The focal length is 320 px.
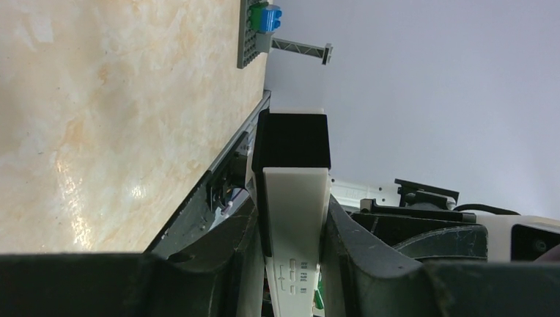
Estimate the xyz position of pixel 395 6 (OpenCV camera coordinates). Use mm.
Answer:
(251, -329, 675)

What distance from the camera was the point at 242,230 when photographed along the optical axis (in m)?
0.10

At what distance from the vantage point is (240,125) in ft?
2.11

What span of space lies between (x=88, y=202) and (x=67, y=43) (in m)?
0.12

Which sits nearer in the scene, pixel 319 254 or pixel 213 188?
pixel 319 254

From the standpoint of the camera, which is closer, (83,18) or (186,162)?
(83,18)

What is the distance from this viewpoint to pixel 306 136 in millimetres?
98

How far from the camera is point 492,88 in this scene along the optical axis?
2.329 feet

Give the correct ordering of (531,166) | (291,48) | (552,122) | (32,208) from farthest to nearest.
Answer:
(531,166) > (552,122) > (291,48) > (32,208)

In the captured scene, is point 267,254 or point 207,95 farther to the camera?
point 207,95

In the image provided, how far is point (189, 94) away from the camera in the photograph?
15.13 inches

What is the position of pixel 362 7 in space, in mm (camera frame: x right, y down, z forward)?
(183, -334, 691)

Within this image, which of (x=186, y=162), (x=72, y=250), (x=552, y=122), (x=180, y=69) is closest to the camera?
(x=72, y=250)

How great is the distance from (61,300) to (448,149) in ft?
2.97

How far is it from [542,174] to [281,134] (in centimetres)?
96.3

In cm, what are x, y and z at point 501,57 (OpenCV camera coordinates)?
(49.0, -22.3, 67.5)

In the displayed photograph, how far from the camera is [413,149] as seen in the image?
831mm

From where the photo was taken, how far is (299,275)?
0.448 ft

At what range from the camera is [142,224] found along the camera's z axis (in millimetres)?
344

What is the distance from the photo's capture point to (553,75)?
2.189 ft

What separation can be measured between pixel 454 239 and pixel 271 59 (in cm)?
67.5

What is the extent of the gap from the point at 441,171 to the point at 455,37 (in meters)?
0.35

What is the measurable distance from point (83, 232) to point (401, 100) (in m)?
0.72
